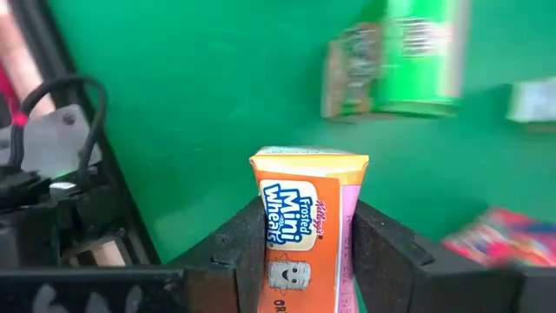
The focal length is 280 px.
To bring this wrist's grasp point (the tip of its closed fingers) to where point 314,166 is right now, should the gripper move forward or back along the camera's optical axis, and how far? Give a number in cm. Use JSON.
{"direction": "back", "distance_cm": 2.0}

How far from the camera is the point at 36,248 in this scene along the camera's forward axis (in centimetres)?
13.4

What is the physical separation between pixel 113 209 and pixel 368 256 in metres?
0.223

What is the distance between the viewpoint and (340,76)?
23.9cm

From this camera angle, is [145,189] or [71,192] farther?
[145,189]

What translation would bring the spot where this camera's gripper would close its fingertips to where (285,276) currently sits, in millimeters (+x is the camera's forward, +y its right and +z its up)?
(-14, -8, -21)

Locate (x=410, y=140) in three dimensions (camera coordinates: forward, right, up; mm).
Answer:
(289, 134, 19)

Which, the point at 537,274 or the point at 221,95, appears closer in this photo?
the point at 537,274

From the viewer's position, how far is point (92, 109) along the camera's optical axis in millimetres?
240

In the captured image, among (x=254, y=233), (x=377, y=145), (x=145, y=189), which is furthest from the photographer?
(x=377, y=145)

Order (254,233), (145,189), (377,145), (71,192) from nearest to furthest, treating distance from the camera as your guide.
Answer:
1. (254,233)
2. (71,192)
3. (145,189)
4. (377,145)

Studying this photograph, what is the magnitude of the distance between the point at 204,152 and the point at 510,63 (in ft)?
1.088

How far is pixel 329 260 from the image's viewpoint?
3.68 inches

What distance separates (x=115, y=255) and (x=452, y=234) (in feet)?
1.099

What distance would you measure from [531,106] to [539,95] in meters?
0.011

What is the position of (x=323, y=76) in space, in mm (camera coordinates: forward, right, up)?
(269, 41, 80)

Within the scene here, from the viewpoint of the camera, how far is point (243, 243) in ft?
0.224

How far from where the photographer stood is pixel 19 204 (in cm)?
13.5

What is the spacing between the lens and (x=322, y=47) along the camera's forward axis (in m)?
0.267

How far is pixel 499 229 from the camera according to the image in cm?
26.4

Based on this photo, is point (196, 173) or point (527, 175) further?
point (527, 175)

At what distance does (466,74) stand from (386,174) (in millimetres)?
135

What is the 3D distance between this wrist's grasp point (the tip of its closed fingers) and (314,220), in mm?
19

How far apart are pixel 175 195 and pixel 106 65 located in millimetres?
128

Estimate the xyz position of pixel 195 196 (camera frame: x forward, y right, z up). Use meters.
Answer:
(0.264, -0.079, -0.035)

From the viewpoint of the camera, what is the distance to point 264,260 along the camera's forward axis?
0.302 ft

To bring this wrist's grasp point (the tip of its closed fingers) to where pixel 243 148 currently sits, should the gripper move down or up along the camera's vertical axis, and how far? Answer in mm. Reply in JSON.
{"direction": "up", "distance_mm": 29}
